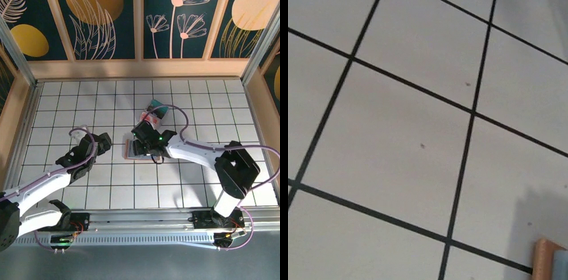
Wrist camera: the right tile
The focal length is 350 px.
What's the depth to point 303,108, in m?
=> 0.218 meters from the camera.
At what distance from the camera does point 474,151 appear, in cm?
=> Looks like 25.9 centimeters.
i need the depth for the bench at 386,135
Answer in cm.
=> 23.5 centimeters from the camera.
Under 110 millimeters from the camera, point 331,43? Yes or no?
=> No.
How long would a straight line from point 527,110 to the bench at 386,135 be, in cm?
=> Looks like 12.8 centimeters.
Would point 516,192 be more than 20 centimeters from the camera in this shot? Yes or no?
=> Yes.
